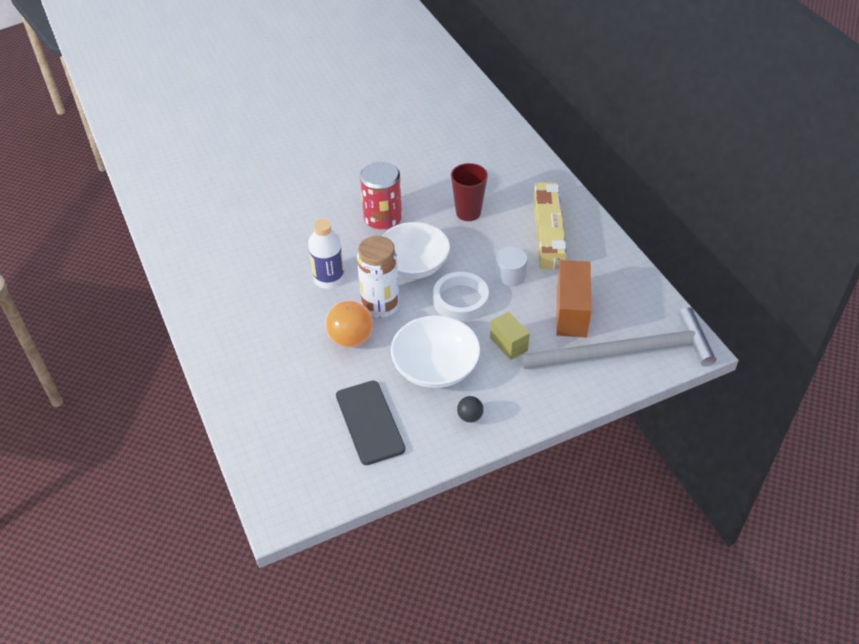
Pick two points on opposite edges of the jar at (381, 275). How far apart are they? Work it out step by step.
Physical size ~ 6.3 cm
Endpoints: (359, 277), (397, 275)
Size in the image = sqrt((397 - 359)**2 + (277 - 275)**2) = 38 px
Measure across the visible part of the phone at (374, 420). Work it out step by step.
Physical size ~ 7.2 cm
Endpoints: (348, 430), (391, 414)
Size in the image = sqrt((391 - 348)**2 + (430 - 414)**2) = 46 px
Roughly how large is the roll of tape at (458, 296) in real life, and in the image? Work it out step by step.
Physical size ~ 9.4 cm
Endpoints: (433, 296), (487, 296)
Size in the image = 487 - 433 = 54 px
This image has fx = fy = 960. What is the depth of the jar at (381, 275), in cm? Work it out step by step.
Distance = focal length * physical size / size in the image = 960 * 6.3 / 38 = 159.2 cm
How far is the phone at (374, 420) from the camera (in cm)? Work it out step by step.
Distance = focal length * physical size / size in the image = 960 * 7.2 / 46 = 150.3 cm
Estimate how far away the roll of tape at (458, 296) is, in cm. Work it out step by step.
Distance = focal length * physical size / size in the image = 960 * 9.4 / 54 = 167.1 cm
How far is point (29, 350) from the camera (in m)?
2.330
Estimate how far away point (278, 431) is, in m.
1.508
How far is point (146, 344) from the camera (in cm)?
264.0
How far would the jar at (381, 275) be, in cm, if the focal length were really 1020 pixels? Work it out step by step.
Distance = focal length * physical size / size in the image = 1020 * 6.3 / 38 = 169.1 cm
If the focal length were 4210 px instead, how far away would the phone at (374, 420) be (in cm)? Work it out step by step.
Distance = focal length * physical size / size in the image = 4210 * 7.2 / 46 = 659.0 cm
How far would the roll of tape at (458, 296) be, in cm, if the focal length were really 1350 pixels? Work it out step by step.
Distance = focal length * physical size / size in the image = 1350 * 9.4 / 54 = 235.0 cm
